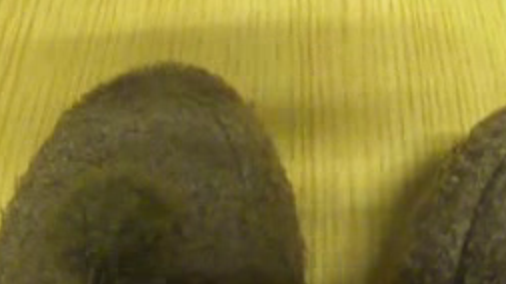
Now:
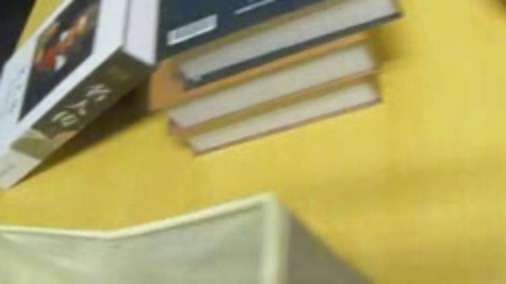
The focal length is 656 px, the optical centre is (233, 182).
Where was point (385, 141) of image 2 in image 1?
out of view
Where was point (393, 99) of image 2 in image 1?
out of view
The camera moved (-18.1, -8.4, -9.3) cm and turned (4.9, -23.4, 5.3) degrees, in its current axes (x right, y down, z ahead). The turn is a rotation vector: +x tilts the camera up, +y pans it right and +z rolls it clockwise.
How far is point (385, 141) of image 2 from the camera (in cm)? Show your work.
In image 1: out of view, so can't triangulate
Depth by eye ≈ 46.7 cm
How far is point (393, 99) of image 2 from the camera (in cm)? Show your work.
In image 1: out of view, so can't triangulate
Depth by eye ≈ 48.3 cm
